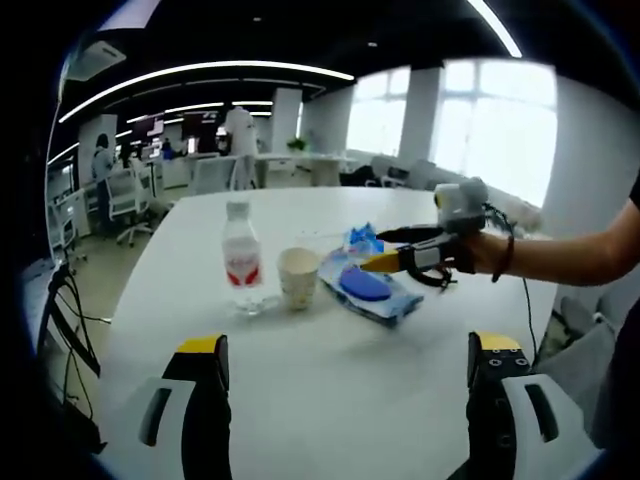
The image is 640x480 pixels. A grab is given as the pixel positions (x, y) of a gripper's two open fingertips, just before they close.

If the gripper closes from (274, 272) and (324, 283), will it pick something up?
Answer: Yes

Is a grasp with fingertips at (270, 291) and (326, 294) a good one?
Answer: No

